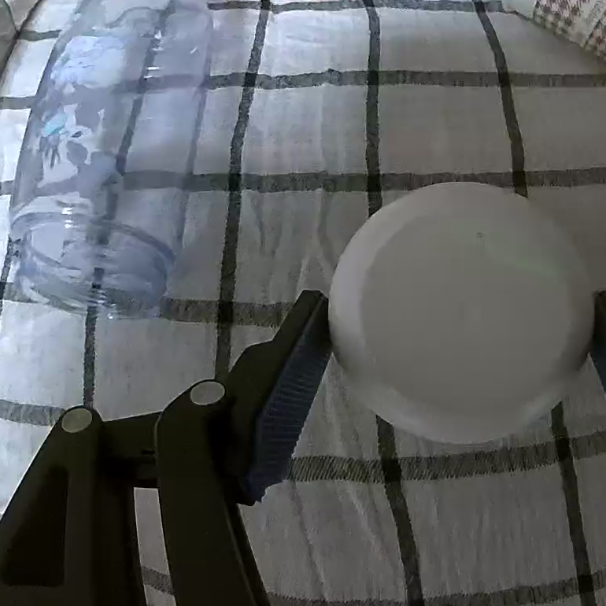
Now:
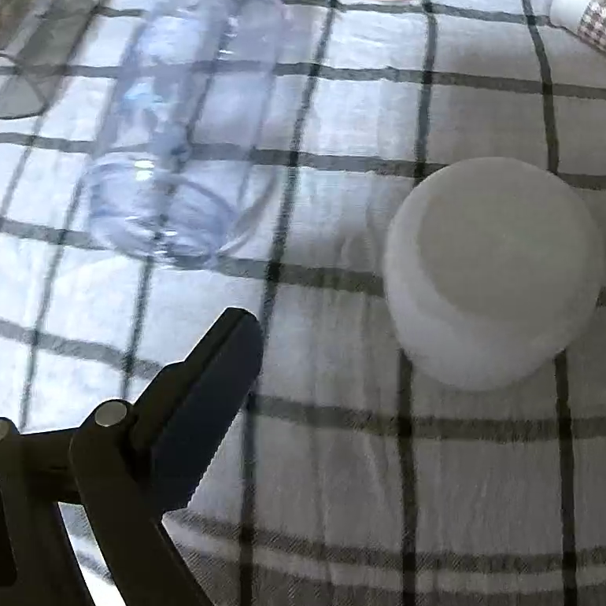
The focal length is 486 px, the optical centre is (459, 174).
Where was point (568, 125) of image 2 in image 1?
[531, 117]
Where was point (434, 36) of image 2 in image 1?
[376, 32]
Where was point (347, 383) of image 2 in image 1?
[322, 430]
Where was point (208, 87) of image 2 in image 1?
[138, 109]
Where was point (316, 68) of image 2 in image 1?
[251, 77]
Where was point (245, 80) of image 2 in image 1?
[175, 98]
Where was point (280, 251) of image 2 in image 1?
[230, 288]
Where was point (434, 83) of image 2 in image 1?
[381, 83]
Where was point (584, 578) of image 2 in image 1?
[603, 598]
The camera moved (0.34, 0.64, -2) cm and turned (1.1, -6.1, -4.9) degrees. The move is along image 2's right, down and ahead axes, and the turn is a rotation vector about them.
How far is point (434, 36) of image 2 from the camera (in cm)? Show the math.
Match in image 1: (376, 32)
Lens distortion: too large to triangulate
Depth by eye ≈ 24.9 cm
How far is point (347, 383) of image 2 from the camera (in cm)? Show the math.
Match in image 1: (322, 430)
Lens distortion: too large to triangulate
Depth by eye ≈ 16.1 cm
